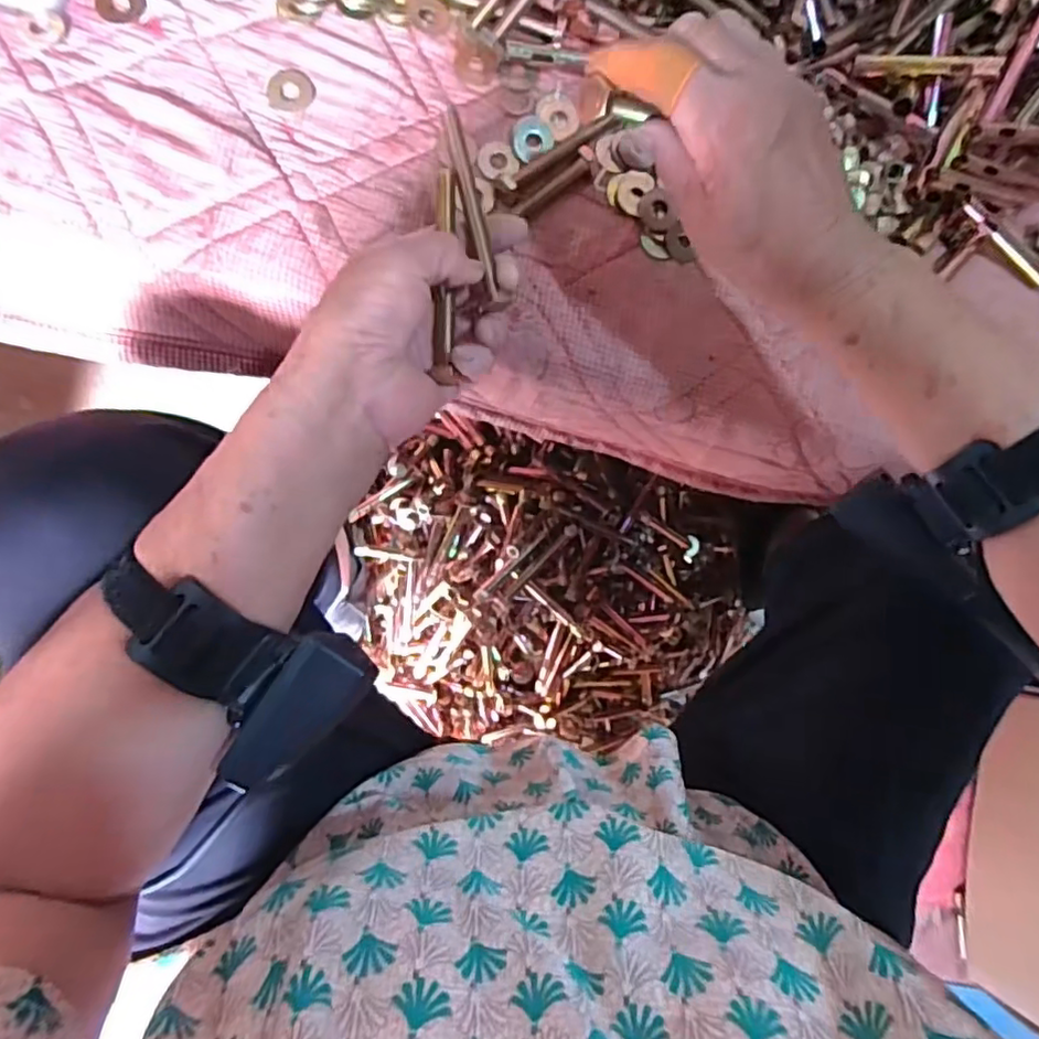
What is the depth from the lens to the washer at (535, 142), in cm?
39.0
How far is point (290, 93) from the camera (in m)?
0.363
